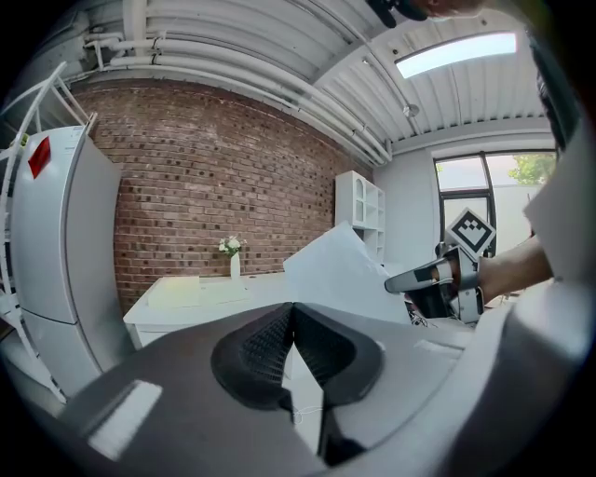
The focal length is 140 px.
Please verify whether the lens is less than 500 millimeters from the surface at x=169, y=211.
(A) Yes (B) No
B
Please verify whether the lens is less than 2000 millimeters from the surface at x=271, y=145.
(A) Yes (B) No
A
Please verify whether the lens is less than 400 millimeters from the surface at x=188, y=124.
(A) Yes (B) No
B
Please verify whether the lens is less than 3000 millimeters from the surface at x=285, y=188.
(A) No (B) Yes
B
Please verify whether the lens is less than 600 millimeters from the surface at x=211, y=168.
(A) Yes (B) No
B
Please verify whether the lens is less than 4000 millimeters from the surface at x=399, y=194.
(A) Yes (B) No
A
